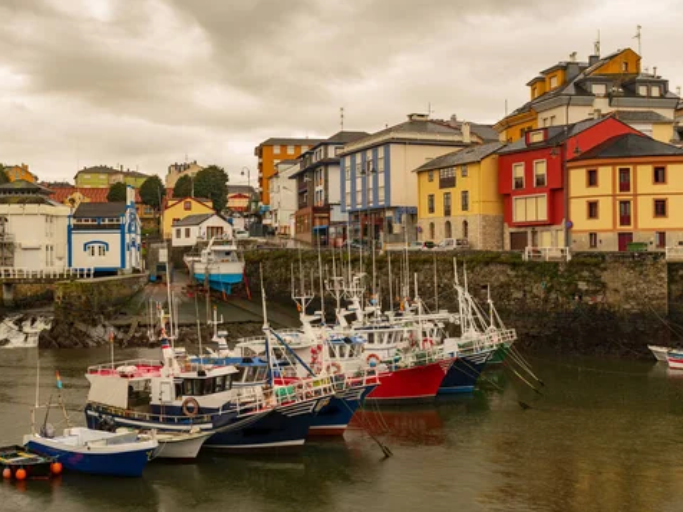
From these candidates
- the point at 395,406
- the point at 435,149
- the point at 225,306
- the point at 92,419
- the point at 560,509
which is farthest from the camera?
the point at 435,149

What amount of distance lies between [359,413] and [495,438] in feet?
19.9

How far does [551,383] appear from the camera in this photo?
38368 mm

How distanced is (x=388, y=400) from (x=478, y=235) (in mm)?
29367

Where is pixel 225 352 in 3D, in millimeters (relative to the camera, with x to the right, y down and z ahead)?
(-4558, 3793, 31597)

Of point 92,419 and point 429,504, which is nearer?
point 429,504

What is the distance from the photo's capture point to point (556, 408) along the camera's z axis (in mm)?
33283

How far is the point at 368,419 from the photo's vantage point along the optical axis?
1257 inches

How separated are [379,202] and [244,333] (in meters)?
23.9

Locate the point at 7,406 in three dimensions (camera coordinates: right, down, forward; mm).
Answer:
(-13875, 6267, 33148)

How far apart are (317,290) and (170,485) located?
4078 centimetres

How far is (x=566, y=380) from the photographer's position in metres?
39.0

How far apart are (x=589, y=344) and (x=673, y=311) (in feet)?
16.4

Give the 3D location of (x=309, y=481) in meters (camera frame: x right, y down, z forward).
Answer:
(-0.96, 6.72, 23.97)

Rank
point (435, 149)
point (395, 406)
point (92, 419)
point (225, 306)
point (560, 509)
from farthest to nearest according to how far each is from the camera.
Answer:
point (435, 149), point (225, 306), point (395, 406), point (92, 419), point (560, 509)

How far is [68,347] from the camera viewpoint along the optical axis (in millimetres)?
50860

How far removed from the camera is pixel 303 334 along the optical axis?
3593cm

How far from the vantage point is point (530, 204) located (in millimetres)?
58038

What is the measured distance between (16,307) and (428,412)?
3572cm

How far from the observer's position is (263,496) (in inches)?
890

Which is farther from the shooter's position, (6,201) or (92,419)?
(6,201)

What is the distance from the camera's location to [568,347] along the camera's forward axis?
155 feet

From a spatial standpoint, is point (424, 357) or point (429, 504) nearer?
point (429, 504)
